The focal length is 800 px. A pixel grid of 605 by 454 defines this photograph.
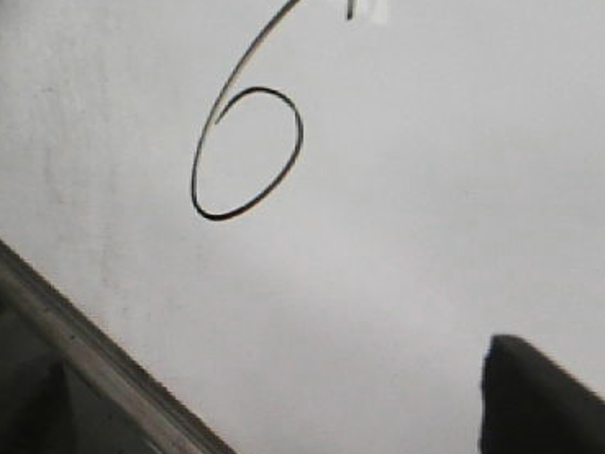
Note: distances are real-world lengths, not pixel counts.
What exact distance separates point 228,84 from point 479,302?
11.0 centimetres

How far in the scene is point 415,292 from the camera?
0.23 m

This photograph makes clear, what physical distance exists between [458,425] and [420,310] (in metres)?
0.03

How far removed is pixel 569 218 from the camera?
0.21m

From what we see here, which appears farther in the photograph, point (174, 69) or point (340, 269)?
point (174, 69)

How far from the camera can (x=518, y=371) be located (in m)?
0.10

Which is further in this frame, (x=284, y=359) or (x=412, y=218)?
(x=284, y=359)

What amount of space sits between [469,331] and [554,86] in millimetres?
71

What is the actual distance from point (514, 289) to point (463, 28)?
0.07 meters

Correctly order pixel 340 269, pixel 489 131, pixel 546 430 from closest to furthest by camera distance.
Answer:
pixel 546 430 < pixel 489 131 < pixel 340 269

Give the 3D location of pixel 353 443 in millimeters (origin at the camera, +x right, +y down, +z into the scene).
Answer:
(16, 67, 255)

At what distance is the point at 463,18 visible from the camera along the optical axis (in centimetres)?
21.7

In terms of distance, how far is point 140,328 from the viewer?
30.8 cm

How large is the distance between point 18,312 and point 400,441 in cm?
18.3

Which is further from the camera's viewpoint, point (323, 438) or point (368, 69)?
point (323, 438)

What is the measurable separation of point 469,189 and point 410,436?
0.08 metres

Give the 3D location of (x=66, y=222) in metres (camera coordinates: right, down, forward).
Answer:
(-0.097, -0.002, 0.328)

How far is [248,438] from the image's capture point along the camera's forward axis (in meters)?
0.28

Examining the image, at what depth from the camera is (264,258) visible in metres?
0.27

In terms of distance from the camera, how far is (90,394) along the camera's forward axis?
1.047 ft

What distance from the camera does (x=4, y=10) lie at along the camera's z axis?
33.7cm

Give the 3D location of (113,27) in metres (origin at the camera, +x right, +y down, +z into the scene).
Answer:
(-0.071, -0.076, 0.298)

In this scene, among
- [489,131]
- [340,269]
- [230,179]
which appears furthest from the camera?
[230,179]
